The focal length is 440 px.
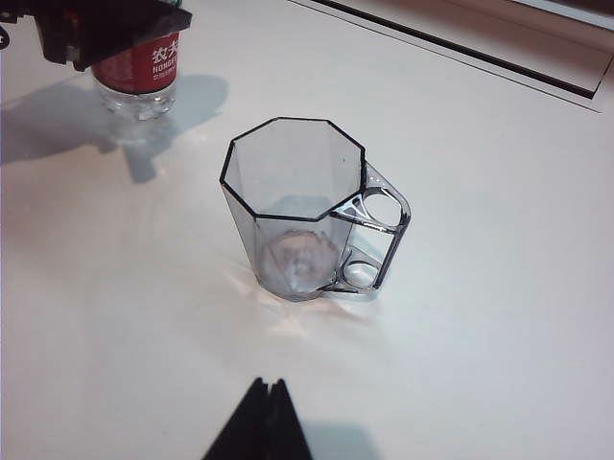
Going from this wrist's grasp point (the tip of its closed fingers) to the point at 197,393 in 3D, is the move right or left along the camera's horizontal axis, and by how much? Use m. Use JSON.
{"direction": "left", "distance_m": 0.060}

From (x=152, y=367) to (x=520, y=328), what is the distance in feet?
0.776

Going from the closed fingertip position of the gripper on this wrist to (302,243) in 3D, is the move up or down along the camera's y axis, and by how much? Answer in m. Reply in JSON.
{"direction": "up", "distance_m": 0.029}

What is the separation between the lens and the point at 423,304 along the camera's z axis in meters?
0.297

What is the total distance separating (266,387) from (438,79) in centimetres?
34.9

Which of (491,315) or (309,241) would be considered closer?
(309,241)

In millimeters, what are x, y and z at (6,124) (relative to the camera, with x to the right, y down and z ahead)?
(-283, -97, 403)

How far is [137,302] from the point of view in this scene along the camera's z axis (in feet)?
0.973

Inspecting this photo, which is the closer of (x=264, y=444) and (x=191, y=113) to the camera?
(x=264, y=444)

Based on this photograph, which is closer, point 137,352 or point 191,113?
point 137,352

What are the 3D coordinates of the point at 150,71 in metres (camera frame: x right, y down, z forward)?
(-0.120, -0.116, 0.323)

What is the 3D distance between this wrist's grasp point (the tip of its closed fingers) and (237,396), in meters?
0.180

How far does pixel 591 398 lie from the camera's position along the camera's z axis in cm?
26.1

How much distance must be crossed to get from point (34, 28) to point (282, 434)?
1.928 ft

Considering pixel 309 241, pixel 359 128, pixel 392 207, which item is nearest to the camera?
pixel 309 241

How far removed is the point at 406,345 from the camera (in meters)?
0.279

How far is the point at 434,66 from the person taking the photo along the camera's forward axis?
46.1 centimetres

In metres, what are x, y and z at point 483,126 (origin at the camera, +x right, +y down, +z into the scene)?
(0.158, -0.094, 0.405)

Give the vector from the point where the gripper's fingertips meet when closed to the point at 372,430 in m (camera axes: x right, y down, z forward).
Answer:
(0.043, 0.078, 0.154)

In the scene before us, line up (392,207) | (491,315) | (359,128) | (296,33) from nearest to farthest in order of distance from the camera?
(491,315)
(392,207)
(359,128)
(296,33)

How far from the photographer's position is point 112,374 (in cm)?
26.8

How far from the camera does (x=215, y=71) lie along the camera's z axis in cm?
45.4

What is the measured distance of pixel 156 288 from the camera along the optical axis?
0.993ft

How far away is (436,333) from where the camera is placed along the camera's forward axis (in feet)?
0.934

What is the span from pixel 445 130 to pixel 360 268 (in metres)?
0.178

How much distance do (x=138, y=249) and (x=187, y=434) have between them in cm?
13.8

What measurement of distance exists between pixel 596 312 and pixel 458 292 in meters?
0.091
